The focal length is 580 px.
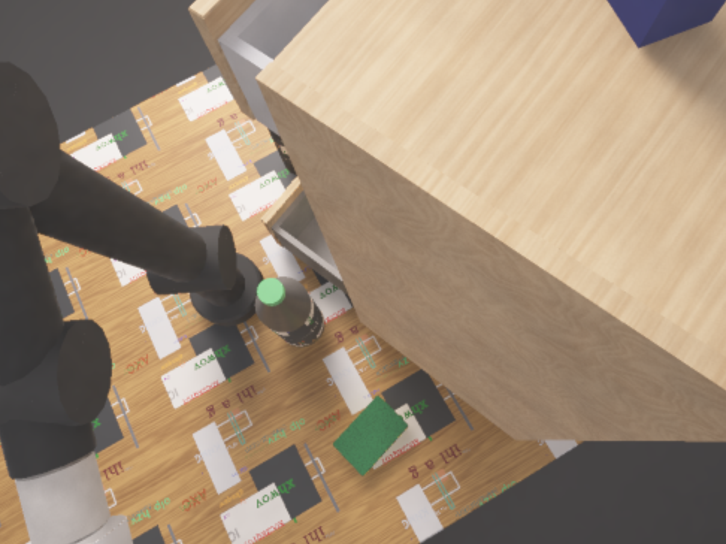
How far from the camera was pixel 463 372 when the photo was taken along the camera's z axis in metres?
0.61

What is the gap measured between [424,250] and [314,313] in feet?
1.50

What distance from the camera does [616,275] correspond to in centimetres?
23.4

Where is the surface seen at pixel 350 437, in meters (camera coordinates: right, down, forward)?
(-0.017, 0.219, 0.789)

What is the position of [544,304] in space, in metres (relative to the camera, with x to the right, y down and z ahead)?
(0.084, 0.015, 0.271)

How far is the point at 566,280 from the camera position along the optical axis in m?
0.23

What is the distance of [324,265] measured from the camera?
784mm

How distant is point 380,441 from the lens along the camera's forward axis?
78.4cm

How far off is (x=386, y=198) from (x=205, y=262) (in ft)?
1.45

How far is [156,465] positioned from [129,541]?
1.221 feet

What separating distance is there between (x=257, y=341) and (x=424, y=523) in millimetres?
337

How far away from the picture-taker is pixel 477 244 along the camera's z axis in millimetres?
263

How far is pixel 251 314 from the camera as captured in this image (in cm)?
86.2

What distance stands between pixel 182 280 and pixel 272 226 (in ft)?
0.54

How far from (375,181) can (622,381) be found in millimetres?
157

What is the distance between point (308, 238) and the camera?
886mm

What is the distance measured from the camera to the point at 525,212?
244 mm

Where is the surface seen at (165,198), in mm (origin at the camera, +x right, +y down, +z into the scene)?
(-320, -120, 940)
